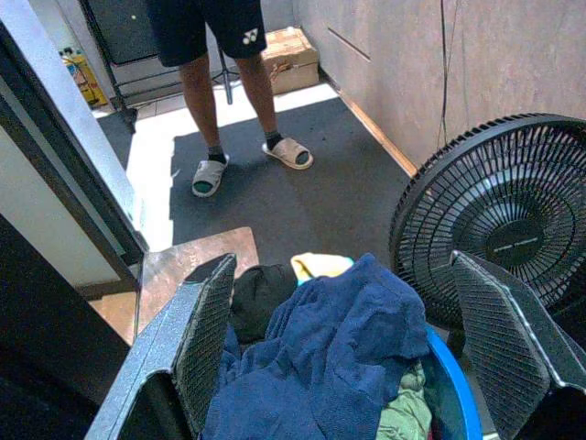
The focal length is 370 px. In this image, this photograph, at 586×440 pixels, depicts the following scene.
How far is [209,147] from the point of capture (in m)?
1.443

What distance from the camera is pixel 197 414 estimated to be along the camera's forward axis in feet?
0.265

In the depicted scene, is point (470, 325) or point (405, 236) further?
point (405, 236)

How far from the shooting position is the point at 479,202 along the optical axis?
0.491 meters

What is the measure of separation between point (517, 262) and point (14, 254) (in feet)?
1.950

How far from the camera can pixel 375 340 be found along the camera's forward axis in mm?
374

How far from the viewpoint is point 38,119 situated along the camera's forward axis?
87.8 cm

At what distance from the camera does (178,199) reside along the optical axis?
4.692ft

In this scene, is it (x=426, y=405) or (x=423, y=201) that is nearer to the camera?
(x=426, y=405)

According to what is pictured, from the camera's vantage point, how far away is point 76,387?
0.334m

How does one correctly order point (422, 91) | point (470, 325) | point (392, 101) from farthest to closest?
point (392, 101) > point (422, 91) > point (470, 325)

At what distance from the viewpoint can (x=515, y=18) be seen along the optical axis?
71.6 cm

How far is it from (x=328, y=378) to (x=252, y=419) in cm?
7.8

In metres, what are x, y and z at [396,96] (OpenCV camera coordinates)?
(0.347, -0.428, 1.275)

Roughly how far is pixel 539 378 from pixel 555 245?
572 millimetres

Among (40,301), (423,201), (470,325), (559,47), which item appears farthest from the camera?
(559,47)

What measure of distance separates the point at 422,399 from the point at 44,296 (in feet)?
1.296

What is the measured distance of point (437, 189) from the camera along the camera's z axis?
473mm

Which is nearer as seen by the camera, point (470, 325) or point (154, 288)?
point (470, 325)

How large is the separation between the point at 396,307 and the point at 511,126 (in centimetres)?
25.9

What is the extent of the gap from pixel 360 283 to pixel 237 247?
2.709 ft

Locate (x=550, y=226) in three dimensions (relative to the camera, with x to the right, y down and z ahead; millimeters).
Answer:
(358, 7, 522)

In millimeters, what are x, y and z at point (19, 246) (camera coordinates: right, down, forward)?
(-233, 20, 316)
